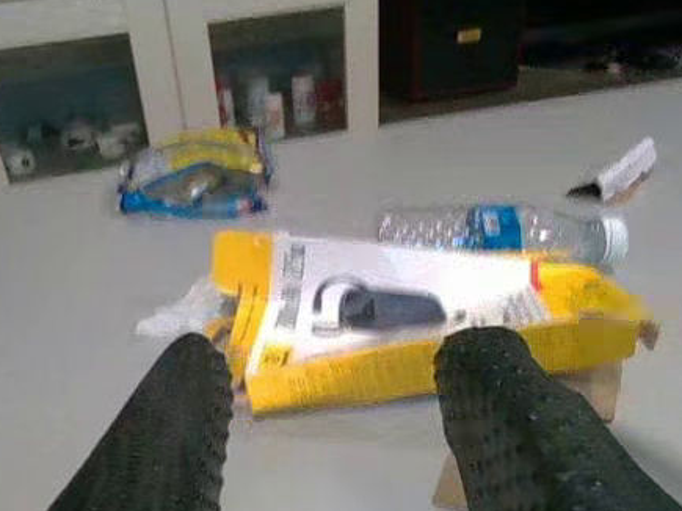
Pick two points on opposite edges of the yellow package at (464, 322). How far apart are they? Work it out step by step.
True size ≈ 19.8 cm
Edge pixels: (232, 322), (652, 322)
Size in the image = 652 − 232 = 420 px
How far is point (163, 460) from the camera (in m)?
0.069
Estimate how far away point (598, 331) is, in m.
0.271
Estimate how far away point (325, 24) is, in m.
1.038
